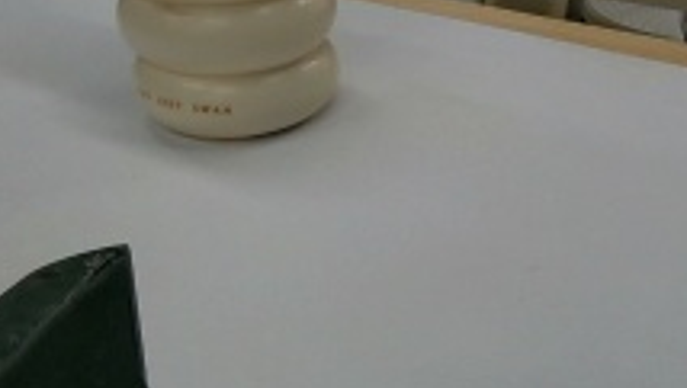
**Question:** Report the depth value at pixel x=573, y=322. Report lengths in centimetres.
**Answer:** 22.7 centimetres

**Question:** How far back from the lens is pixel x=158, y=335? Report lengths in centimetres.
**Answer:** 23.3 centimetres

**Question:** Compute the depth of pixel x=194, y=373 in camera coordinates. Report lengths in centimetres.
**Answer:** 21.7 centimetres

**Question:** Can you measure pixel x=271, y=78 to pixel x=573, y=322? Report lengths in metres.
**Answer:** 0.178 metres

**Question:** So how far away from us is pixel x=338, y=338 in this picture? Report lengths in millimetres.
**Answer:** 227 millimetres

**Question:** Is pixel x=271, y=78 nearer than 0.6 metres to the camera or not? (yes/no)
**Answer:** yes

